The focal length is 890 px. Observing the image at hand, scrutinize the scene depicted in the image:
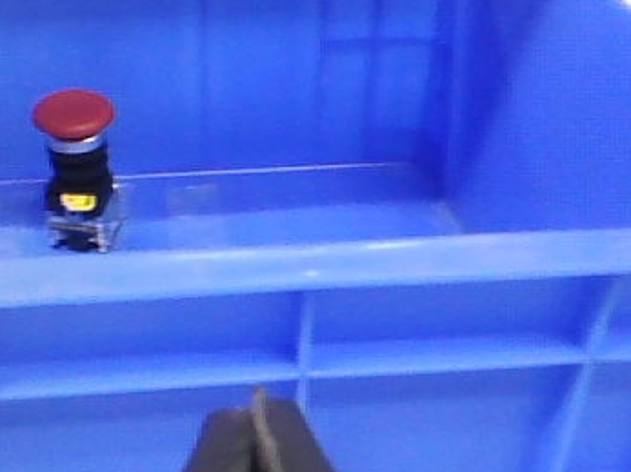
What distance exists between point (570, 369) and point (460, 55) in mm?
267

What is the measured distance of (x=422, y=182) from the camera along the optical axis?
48.2 centimetres

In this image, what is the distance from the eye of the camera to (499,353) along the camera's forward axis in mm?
194

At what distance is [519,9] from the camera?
0.379 m

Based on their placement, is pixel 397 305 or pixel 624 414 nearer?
pixel 397 305

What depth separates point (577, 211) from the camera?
0.340 m

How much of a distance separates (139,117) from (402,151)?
0.144m

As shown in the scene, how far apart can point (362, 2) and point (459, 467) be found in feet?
0.925

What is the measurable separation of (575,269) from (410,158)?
0.319 meters

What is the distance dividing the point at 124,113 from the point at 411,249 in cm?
30.2

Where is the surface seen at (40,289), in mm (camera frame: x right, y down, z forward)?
(-51, 10, 163)

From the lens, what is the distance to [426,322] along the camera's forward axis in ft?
0.618

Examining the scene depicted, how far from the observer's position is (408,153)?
1.614 ft

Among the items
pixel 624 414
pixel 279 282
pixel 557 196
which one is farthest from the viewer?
pixel 557 196

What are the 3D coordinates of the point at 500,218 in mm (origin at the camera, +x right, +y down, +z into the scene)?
(83, -8, 407)

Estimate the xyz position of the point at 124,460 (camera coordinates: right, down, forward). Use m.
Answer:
(-0.043, 0.050, 0.198)

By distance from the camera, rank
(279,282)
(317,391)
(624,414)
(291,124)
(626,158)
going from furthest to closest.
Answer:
(291,124), (626,158), (624,414), (317,391), (279,282)

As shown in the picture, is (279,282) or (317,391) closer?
(279,282)

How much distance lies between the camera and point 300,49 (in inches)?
17.65

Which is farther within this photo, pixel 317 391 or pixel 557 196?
pixel 557 196

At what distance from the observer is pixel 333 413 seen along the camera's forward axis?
199 millimetres

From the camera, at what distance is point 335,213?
45.5 centimetres

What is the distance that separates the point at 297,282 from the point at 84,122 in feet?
0.791
